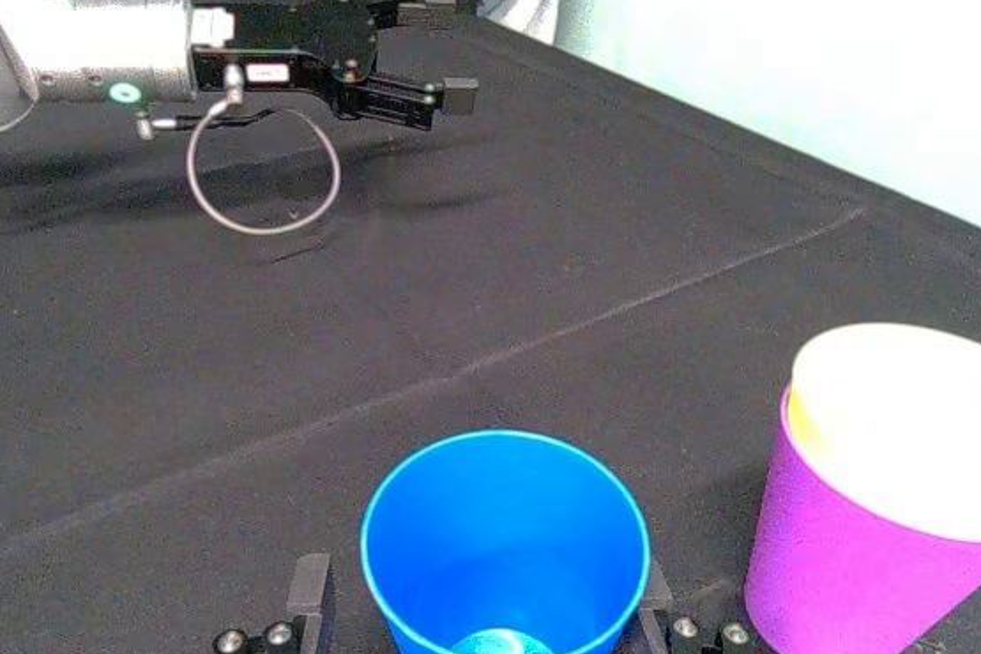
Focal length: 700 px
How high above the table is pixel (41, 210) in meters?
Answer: 0.000 m
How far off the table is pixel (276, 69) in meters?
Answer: 0.098 m
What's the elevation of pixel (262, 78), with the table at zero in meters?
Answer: 0.094 m
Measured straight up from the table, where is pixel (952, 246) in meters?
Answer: 0.000 m
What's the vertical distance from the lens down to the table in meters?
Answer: 0.212 m
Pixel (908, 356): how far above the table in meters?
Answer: 0.094 m
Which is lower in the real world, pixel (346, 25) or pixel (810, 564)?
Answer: pixel (810, 564)
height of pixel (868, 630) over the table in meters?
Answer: 0.034 m
